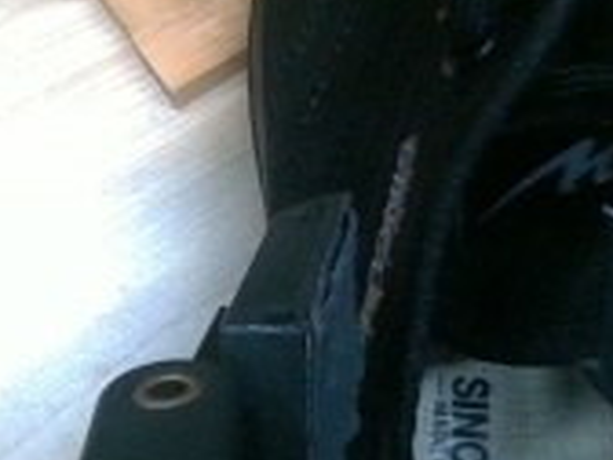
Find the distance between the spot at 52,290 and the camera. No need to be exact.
0.21 metres
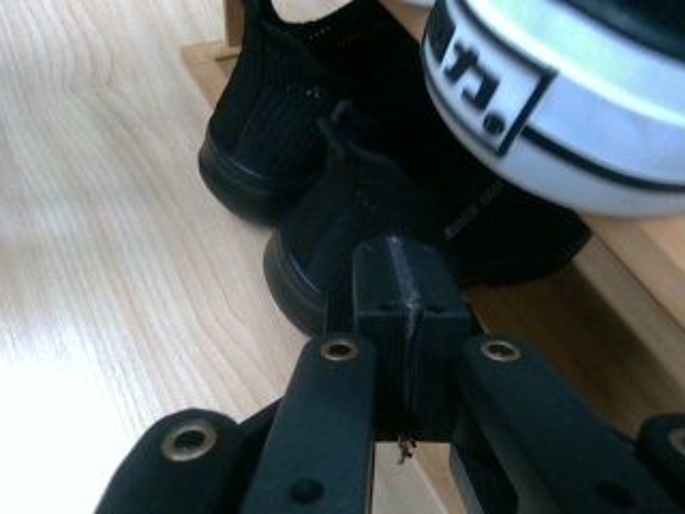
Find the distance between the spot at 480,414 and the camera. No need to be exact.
0.07 metres
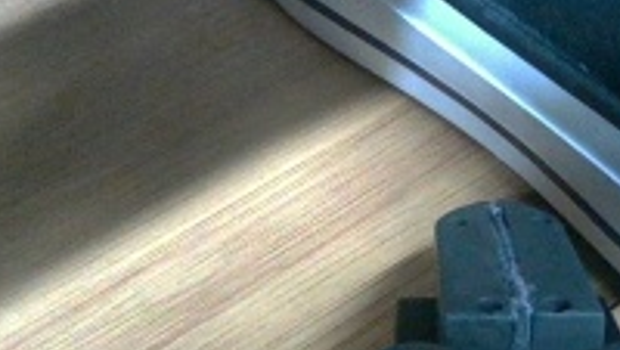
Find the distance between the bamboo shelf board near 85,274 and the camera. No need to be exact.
0.13 metres
